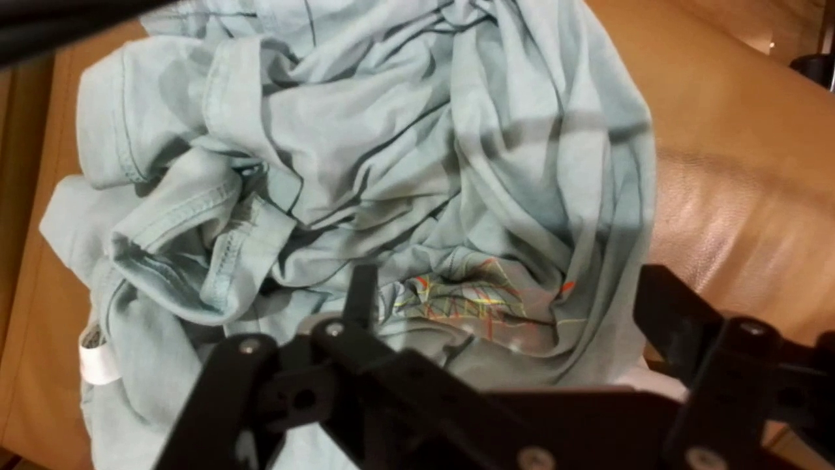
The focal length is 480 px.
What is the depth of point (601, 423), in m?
0.09
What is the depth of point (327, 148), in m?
0.20
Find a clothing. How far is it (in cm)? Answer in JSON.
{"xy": [371, 151], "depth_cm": 21.3}
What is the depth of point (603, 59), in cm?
21.8
